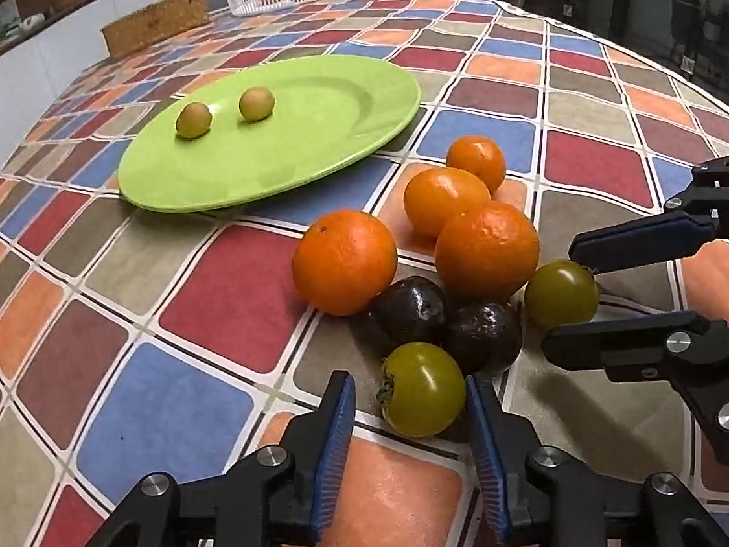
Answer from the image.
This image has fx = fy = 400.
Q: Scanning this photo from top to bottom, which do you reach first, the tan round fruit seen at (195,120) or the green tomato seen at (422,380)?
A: the tan round fruit
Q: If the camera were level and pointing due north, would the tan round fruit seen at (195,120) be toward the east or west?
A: west
